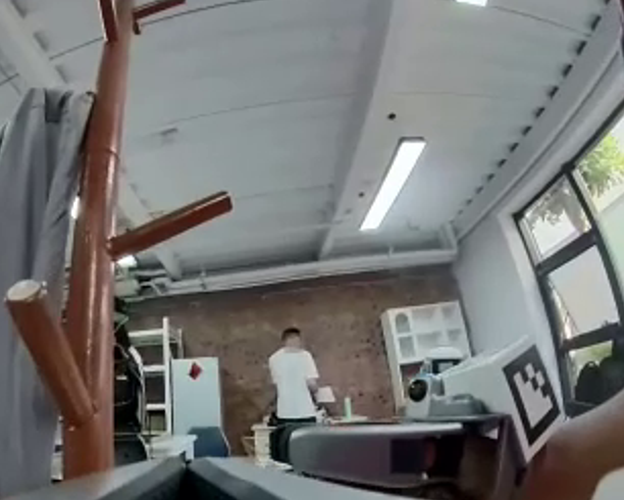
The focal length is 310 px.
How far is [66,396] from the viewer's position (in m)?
0.106

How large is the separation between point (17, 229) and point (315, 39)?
2113 millimetres

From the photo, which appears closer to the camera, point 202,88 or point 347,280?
point 202,88

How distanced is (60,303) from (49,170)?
0.129m

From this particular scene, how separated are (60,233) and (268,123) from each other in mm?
2339

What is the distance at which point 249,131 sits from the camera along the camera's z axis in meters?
2.337

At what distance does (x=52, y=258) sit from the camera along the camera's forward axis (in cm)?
16.6

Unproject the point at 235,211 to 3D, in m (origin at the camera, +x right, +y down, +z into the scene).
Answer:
(-0.763, -0.417, 3.168)

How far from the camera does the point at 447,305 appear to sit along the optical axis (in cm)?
435.1

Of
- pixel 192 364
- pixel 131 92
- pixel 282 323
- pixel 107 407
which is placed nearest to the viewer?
pixel 107 407

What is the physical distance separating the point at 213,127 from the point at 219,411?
8.905 ft

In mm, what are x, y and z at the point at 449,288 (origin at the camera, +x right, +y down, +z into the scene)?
(1958, 486, 4545)

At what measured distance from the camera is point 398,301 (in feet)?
14.326

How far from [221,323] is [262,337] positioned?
587mm

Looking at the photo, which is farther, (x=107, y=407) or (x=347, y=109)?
(x=347, y=109)

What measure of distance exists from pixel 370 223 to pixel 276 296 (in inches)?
62.87

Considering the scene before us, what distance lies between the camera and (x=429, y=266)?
4.665 meters

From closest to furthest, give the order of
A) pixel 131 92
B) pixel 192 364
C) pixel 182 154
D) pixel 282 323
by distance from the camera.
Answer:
pixel 131 92 < pixel 182 154 < pixel 192 364 < pixel 282 323

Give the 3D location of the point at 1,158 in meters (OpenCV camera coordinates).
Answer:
(-0.250, -0.098, 0.174)

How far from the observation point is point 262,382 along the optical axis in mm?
3638

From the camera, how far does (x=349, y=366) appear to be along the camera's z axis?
12.731 feet

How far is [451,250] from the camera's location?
4374mm

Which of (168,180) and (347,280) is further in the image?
(347,280)
